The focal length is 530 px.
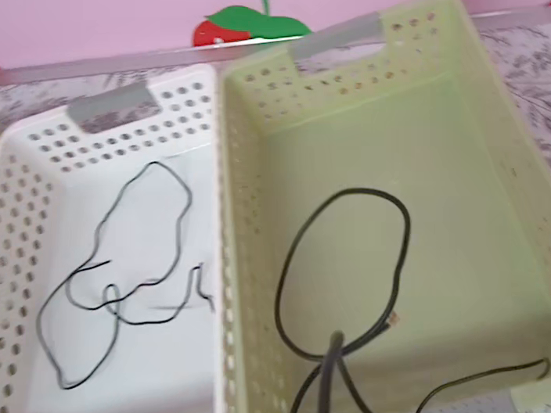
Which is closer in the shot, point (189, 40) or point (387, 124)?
point (387, 124)

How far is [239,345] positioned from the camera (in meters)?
0.327

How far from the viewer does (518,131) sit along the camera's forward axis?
32.9 centimetres

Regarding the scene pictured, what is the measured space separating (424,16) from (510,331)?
0.774 ft

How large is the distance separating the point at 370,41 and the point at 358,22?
1.68 inches

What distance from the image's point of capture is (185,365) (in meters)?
0.423

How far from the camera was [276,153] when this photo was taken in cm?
48.7

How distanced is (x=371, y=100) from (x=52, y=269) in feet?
1.070

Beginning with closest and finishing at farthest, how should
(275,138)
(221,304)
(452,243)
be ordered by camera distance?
1. (221,304)
2. (452,243)
3. (275,138)

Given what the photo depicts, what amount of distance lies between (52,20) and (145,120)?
0.798ft

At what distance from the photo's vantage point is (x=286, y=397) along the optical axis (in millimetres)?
371

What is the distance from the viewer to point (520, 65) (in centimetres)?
44.6

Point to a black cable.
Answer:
(179, 205)

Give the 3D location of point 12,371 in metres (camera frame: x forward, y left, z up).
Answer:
(0.454, 0.204, -0.119)

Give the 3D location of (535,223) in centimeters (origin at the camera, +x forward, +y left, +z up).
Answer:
(34.2, -17.6, -1.0)

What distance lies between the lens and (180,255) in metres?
0.471

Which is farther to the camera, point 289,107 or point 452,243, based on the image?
point 289,107

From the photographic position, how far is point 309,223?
44.3 centimetres
